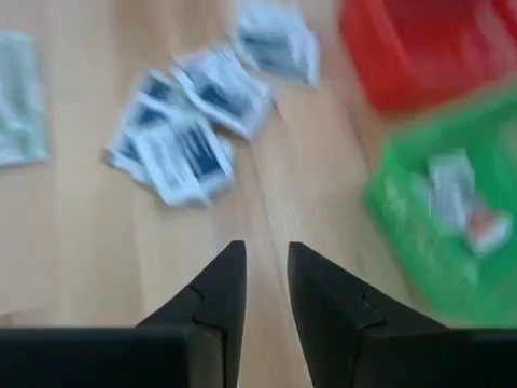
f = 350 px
Question: Suppose the green basket located at (512, 287) gets nudged to the left in the picture; would it end up more centred?
Answer: yes

Question: Suppose someone pokes the red basket located at (431, 46) so it slides right in the picture; does it go away from the centre or toward the centre of the frame?
Answer: away from the centre

